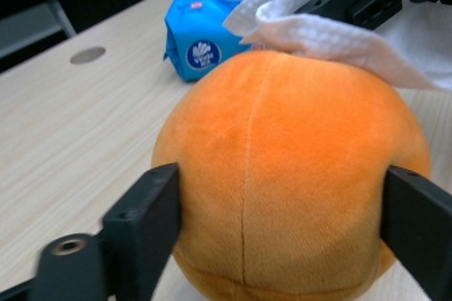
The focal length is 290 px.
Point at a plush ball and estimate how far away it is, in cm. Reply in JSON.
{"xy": [289, 131], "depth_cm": 7.9}
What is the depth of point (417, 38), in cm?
12.0
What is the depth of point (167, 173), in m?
0.083
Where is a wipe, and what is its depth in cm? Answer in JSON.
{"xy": [417, 50], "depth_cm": 12.1}
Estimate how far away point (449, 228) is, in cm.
6.3
